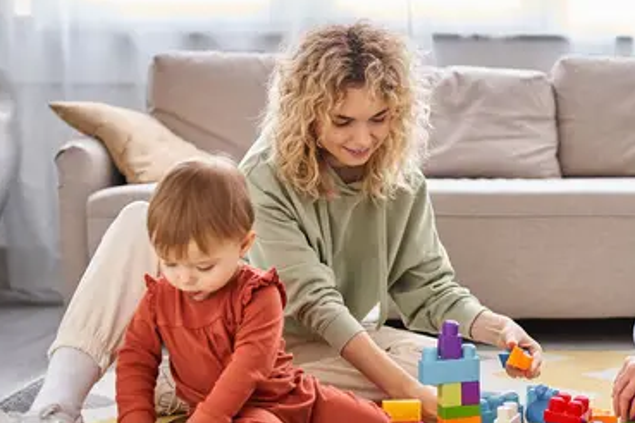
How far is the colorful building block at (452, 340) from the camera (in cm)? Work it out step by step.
Opposite edges: (450, 320), (450, 359)
Real size ~ 6.1 cm
Size in the image = 359 - 320 = 39 px
Focal length ~ 1190 px
Depth = focal length * real size / size in the image = 1190 * 6.1 / 39 = 186.1 cm
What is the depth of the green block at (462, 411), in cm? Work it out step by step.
Opposite edges: (437, 413), (480, 410)
Real size ~ 6.9 cm
Size in the image = sqrt((480 - 437)**2 + (413 - 410)**2) = 43 px
Depth = focal length * real size / size in the image = 1190 * 6.9 / 43 = 191.0 cm
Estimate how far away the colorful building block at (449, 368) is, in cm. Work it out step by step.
Opposite edges: (418, 367), (480, 363)
Real size ~ 9.6 cm
Size in the image = sqrt((480 - 418)**2 + (367 - 363)**2) = 62 px
Depth = focal length * real size / size in the image = 1190 * 9.6 / 62 = 184.3 cm
